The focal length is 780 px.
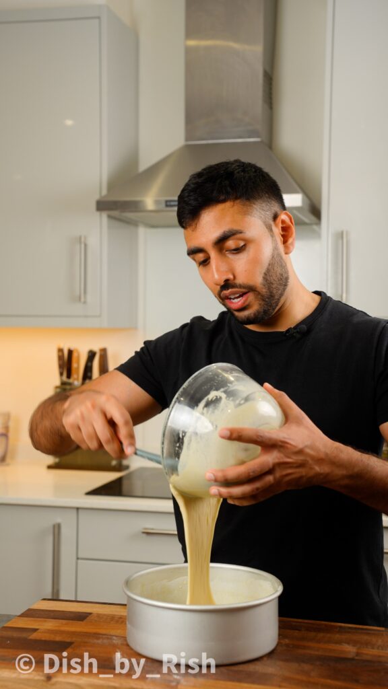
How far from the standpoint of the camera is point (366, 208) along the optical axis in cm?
249

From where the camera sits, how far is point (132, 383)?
1681 mm

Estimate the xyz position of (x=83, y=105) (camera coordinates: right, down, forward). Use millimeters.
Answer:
(-384, -827, 2701)

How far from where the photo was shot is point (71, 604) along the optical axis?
1.23 m

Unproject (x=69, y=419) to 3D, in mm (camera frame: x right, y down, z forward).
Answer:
(-203, 123, 1272)

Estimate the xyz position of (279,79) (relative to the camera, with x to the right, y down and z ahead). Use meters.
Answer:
(0.31, -0.97, 2.84)

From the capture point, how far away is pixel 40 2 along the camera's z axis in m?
2.75

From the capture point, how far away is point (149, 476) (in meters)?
2.80

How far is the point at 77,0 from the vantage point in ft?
8.91

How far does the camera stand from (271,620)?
102 centimetres

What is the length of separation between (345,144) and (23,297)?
122 cm

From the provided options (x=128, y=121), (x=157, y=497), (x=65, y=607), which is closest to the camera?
(x=65, y=607)

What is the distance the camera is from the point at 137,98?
9.78ft

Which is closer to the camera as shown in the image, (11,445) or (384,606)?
(384,606)

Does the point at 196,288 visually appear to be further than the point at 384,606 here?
Yes

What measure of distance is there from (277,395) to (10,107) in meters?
2.05

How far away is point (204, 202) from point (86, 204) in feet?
4.29

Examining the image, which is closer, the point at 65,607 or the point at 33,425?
the point at 65,607

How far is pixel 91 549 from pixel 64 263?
3.22 ft

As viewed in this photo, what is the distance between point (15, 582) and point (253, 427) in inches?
67.1

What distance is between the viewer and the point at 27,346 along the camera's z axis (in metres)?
3.12

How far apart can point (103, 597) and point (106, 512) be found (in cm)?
26

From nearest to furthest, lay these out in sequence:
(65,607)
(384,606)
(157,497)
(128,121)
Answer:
(65,607) < (384,606) < (157,497) < (128,121)
